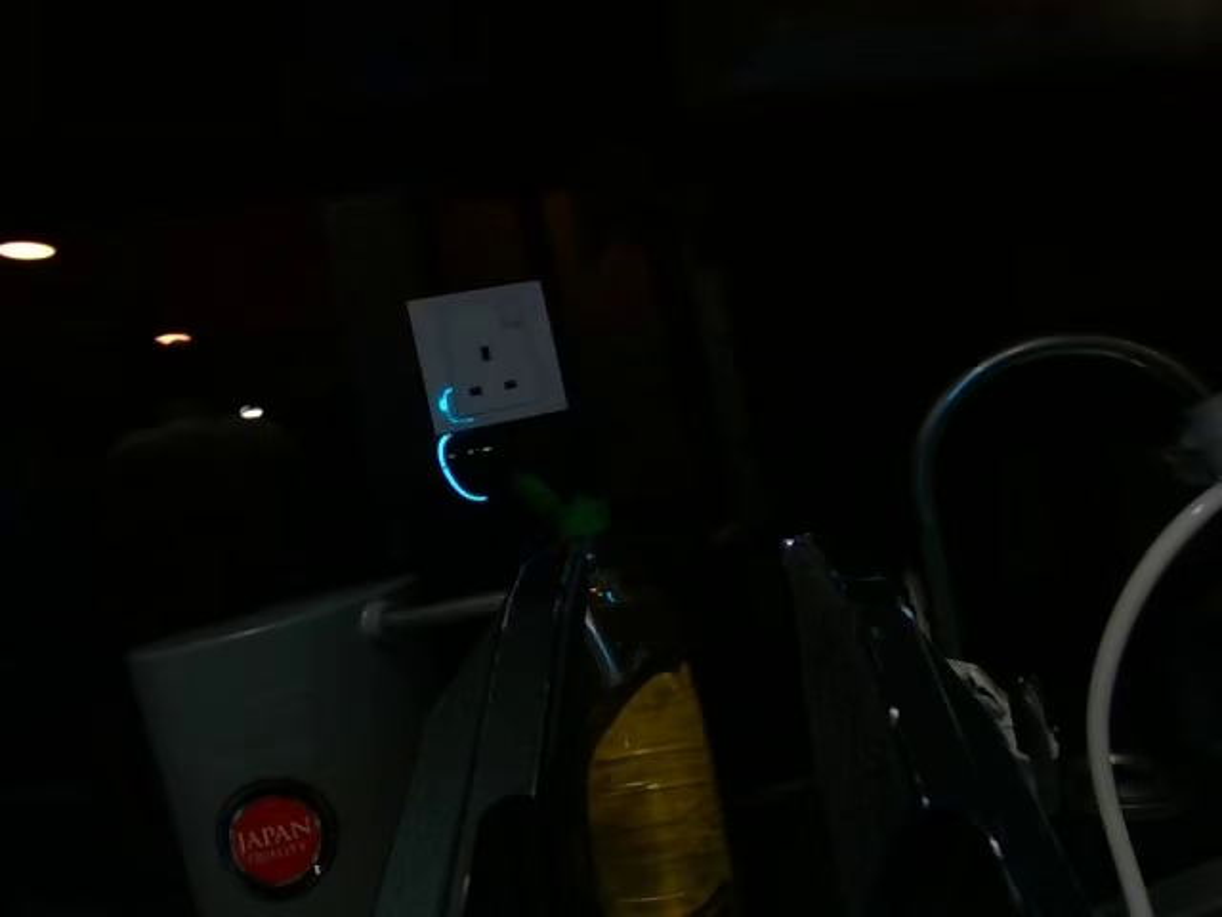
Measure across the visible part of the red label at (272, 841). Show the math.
True size ≈ 3.7 cm
Edges: (230, 841), (321, 841)
Apparent size = 321 - 230 = 91 px
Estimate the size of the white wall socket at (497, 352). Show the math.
True size ≈ 8.3 cm
Edges: (422, 369), (553, 341)
Apparent size = √((553 - 422)² + (369 - 341)²) = 134 px
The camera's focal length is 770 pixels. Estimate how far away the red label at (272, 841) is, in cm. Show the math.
Depth = focal length · true size / apparent size = 770 · 3.7 / 91 = 31.3 cm
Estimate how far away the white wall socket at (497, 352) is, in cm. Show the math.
Depth = focal length · true size / apparent size = 770 · 8.3 / 134 = 47.7 cm
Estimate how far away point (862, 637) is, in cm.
7.9
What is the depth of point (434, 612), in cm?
32.9
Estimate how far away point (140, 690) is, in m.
0.326
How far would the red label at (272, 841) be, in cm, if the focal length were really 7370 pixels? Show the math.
Depth = focal length · true size / apparent size = 7370 · 3.7 / 91 = 299.7 cm
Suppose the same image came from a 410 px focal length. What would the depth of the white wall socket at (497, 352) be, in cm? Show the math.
Depth = focal length · true size / apparent size = 410 · 8.3 / 134 = 25.4 cm
